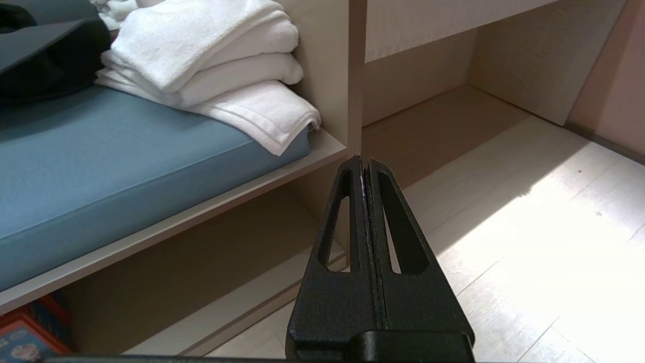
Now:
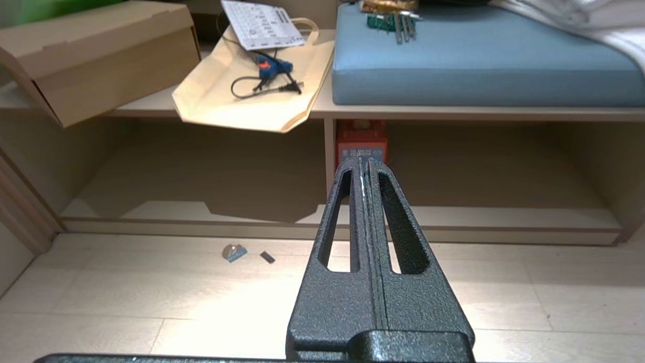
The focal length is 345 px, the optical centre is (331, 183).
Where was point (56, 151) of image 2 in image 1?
hidden
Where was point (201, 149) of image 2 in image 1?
hidden
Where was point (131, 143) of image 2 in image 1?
hidden
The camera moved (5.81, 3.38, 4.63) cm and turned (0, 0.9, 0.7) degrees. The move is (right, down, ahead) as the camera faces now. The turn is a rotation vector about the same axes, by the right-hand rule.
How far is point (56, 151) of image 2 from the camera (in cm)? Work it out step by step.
Same point in image 1: hidden, so can't triangulate
Estimated depth ≈ 94.2 cm
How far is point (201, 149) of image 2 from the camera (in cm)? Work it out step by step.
Same point in image 1: hidden, so can't triangulate
Estimated depth ≈ 114.5 cm
